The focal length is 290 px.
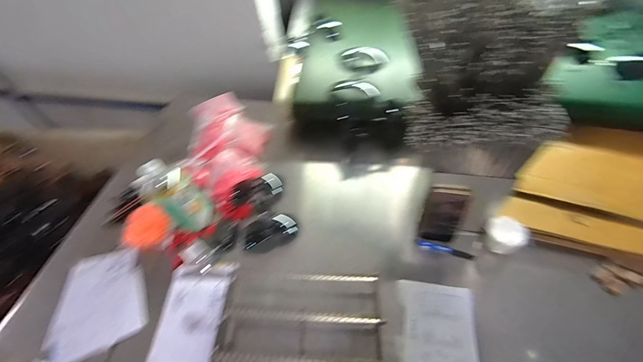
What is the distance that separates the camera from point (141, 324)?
62.6cm

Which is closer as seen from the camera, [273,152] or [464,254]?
[464,254]

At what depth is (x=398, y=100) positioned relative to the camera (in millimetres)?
796

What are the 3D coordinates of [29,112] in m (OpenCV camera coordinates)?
(-1.818, -0.431, 1.790)

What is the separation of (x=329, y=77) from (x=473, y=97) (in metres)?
0.53

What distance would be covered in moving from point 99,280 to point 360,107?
788 mm

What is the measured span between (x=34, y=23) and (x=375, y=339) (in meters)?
1.99

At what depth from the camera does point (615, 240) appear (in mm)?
627

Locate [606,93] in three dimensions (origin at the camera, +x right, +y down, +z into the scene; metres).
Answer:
(0.739, -0.229, 0.760)

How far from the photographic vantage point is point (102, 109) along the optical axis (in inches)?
64.06

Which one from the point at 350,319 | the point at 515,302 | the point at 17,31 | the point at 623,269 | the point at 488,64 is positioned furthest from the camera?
the point at 17,31

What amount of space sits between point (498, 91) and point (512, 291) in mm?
547

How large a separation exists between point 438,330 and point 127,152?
1.36 metres

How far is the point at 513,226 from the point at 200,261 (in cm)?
70.0

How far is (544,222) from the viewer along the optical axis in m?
0.65

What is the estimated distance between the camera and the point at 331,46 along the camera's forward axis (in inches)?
35.98

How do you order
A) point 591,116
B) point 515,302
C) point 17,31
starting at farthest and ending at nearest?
1. point 17,31
2. point 591,116
3. point 515,302

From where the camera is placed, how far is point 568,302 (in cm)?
65.9

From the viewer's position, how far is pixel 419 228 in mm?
692

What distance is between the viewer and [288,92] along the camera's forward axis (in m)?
0.83

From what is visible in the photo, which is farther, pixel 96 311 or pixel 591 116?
pixel 591 116

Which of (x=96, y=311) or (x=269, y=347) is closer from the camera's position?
(x=269, y=347)

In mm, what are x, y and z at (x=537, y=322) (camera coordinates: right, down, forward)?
(520, 341, 708)
